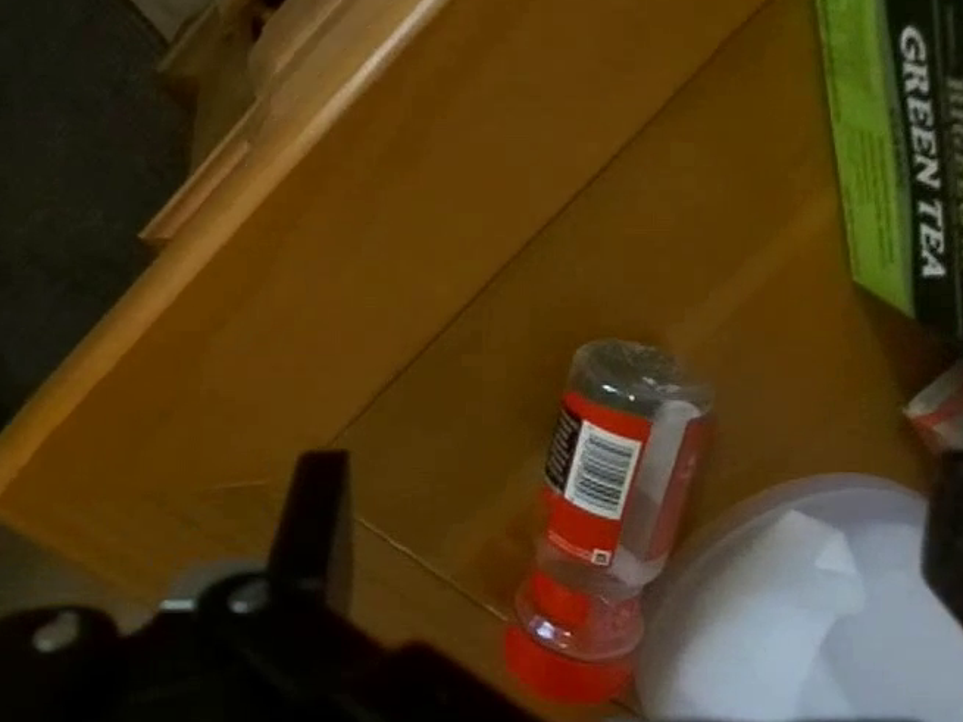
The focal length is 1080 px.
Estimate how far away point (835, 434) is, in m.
0.446
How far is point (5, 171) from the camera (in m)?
1.155
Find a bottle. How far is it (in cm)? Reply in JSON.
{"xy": [634, 410], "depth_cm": 36.3}
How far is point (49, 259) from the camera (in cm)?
119.9
